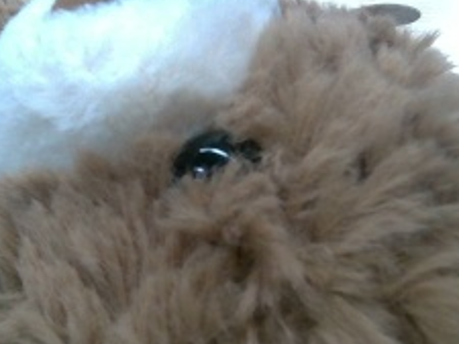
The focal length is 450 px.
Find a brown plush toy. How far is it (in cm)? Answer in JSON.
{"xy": [276, 233], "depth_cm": 6.4}
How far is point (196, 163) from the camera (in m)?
0.073
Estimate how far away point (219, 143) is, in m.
0.073
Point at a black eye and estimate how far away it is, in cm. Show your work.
Position in the image: (211, 149)
Endpoints: (175, 164), (250, 140)
Size in the image = √((250 - 175)² + (164 - 140)²) = 79 px
Physical size ≈ 1.3 cm
Depth = focal length × physical size / size in the image = 450 × 1.3 / 79 = 7.4 cm
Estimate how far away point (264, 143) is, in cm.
7.2
